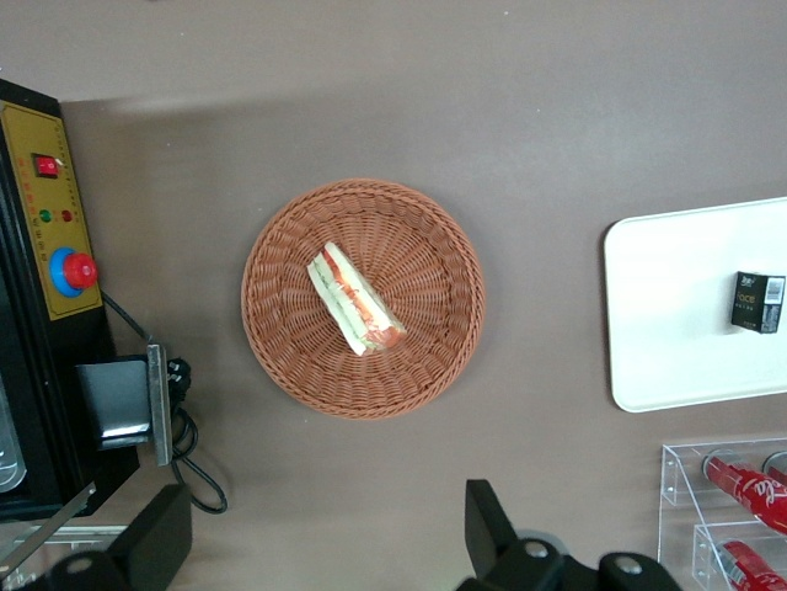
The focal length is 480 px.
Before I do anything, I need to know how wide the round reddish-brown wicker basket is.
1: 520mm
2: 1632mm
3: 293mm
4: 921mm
3

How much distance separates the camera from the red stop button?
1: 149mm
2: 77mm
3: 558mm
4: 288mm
3

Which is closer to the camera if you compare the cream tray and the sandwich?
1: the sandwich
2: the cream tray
1

